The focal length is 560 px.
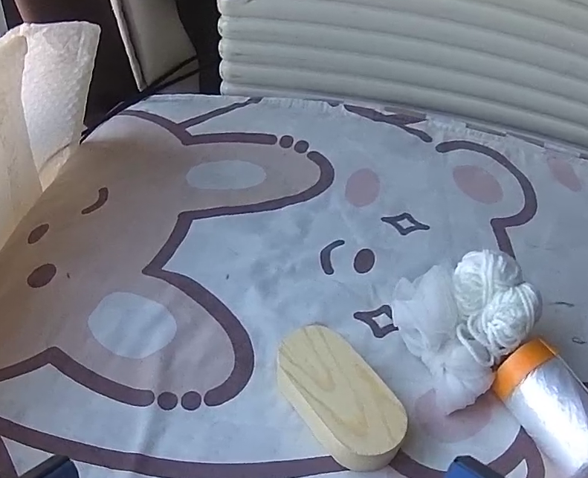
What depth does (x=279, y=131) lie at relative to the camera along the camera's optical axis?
508 mm

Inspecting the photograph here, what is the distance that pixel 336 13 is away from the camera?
485mm

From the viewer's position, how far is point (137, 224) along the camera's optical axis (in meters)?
0.426

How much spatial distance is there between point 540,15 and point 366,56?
0.171 metres

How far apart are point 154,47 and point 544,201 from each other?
409 mm

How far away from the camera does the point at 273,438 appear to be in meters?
0.297

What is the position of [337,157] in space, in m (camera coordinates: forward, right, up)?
(0.488, 0.039, 0.073)

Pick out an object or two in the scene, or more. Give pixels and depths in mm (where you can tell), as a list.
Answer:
- mesh pouf (435, 337)
- wooden block (340, 407): 288 mm

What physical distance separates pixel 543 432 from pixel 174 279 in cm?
26.0

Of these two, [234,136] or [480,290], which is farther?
[234,136]

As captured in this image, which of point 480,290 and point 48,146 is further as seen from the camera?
point 48,146

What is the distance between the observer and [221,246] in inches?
15.99

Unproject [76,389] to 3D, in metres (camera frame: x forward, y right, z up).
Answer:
(0.317, -0.135, -0.090)

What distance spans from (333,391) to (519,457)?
0.397 ft

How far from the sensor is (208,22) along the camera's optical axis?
0.553 meters

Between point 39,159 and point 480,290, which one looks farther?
point 39,159

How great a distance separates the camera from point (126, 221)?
42.8cm

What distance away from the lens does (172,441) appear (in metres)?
0.293
